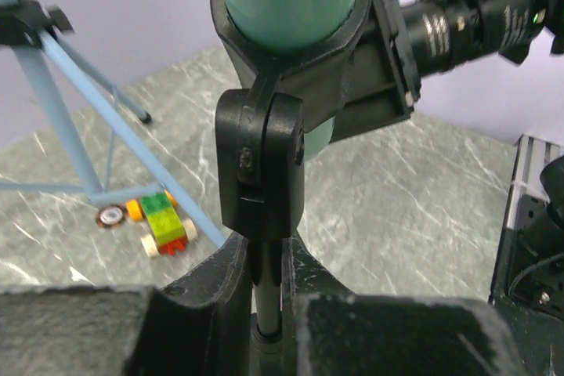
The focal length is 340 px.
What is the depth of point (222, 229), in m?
0.441
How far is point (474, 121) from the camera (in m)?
0.674
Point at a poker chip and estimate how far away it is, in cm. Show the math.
Location: (111, 215)
Opposite edges: (95, 216), (126, 216)
Size in the image = 126 - 95 = 31 px
Physical size: about 3.9 cm
Distance = focal length * physical size / size in the image = 340 * 3.9 / 31 = 42.8 cm
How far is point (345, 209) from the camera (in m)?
0.483
